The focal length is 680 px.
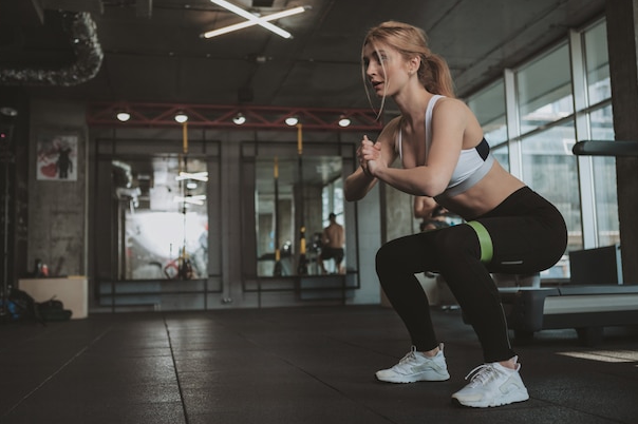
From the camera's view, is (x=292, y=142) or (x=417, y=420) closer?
(x=417, y=420)

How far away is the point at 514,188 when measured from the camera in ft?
7.22

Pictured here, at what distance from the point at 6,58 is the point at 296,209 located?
455 centimetres

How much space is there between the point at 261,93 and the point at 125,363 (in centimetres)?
727

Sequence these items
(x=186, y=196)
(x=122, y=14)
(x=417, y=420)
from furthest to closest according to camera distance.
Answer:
(x=186, y=196) → (x=122, y=14) → (x=417, y=420)

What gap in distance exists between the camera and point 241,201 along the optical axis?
1117 centimetres

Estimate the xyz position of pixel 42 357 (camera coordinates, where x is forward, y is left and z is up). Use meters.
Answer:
(3.90, 1.58, -0.83)

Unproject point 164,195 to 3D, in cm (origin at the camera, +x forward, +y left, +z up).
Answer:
(1032, 235, 25)

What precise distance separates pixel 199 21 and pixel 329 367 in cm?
538

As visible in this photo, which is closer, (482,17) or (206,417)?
(206,417)

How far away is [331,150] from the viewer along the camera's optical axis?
11.7 metres

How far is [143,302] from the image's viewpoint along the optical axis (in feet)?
34.9

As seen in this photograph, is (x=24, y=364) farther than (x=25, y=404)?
Yes

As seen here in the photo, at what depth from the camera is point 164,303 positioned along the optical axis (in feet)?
35.3

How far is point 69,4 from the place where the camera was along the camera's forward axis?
632cm

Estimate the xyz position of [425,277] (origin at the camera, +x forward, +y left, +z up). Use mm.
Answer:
(9926, -1553, -966)

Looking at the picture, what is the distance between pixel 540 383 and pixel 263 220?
850 centimetres

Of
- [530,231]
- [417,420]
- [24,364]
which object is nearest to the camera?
[417,420]

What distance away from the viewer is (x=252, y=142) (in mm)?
11369

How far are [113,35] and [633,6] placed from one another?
5.46 metres

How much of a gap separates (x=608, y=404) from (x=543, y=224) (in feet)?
1.84

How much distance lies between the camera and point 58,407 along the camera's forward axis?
7.00ft

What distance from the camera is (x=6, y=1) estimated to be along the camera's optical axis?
6190 mm
